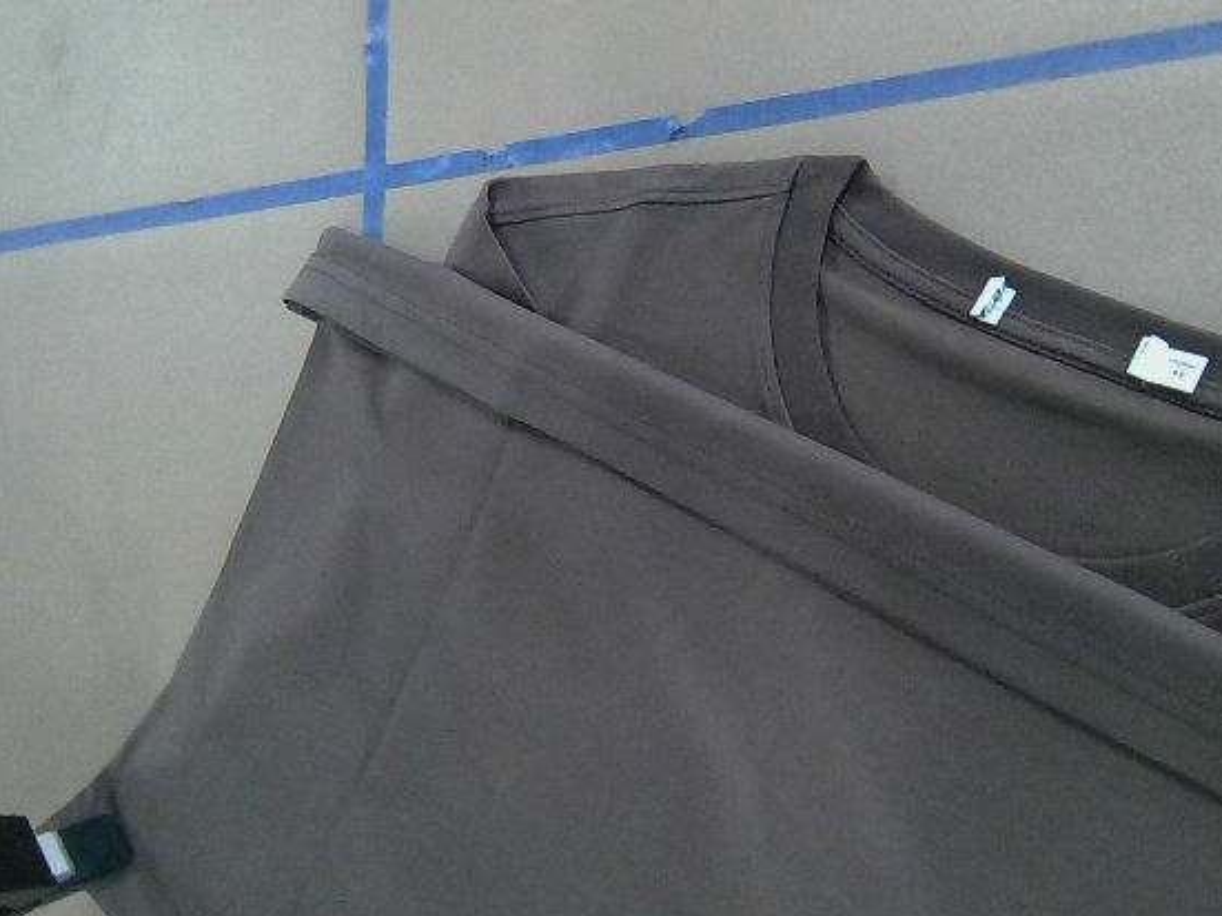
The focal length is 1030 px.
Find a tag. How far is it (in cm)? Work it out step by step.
Position in the image: (1161, 364)
Edge pixels: (1137, 352), (1198, 378)
Apparent size = √((1198 - 1137)² + (378 - 352)²) = 66 px
True size ≈ 1.9 cm
Distance from the camera = focal length · true size / apparent size = 1030 · 1.9 / 66 = 29.7 cm
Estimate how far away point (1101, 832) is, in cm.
29.6
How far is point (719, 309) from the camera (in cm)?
34.7
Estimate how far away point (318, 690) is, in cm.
38.3
